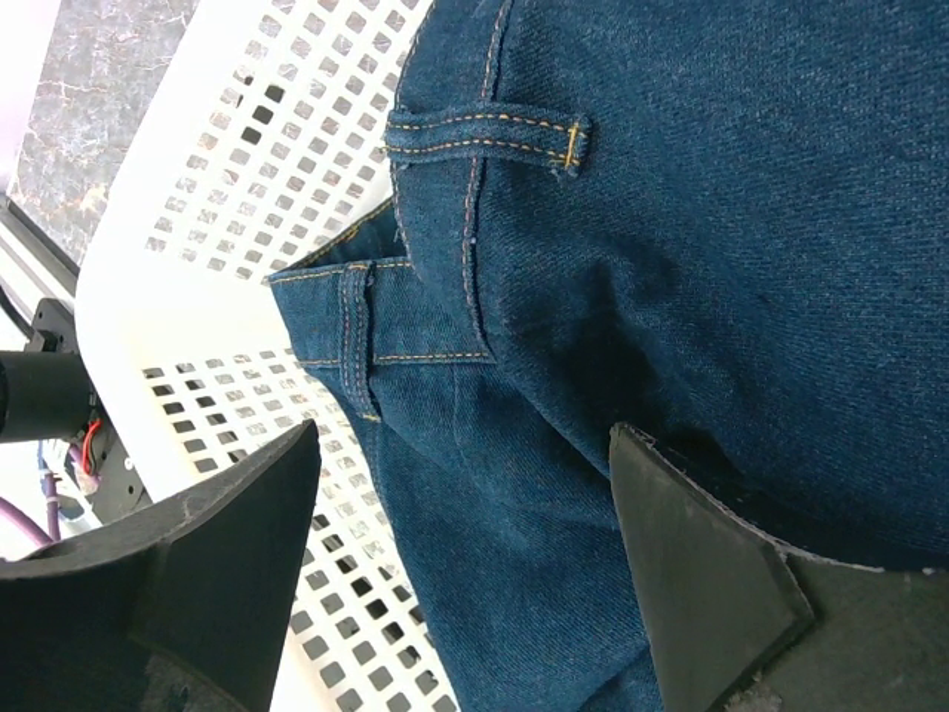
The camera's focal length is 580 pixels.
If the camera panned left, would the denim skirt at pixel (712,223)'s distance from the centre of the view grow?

yes

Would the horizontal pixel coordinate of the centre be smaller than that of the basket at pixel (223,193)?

no

